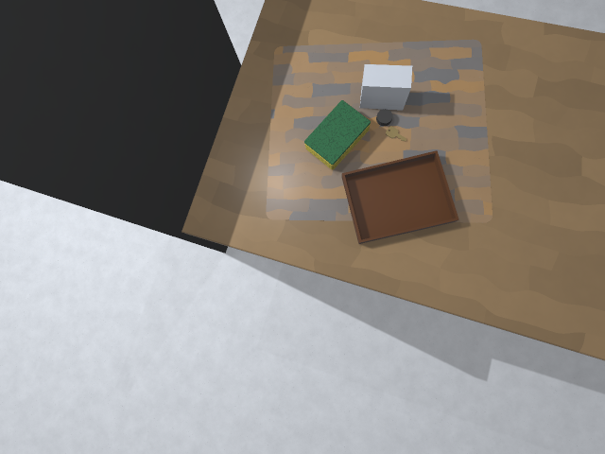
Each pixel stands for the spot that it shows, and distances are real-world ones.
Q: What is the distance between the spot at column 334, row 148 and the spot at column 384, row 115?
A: 0.122 m
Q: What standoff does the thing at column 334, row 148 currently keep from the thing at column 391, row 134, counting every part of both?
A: 0.032 m
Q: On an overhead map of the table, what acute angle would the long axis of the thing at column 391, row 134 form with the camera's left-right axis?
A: 35 deg
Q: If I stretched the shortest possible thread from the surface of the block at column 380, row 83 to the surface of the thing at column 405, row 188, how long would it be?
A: 0.103 m
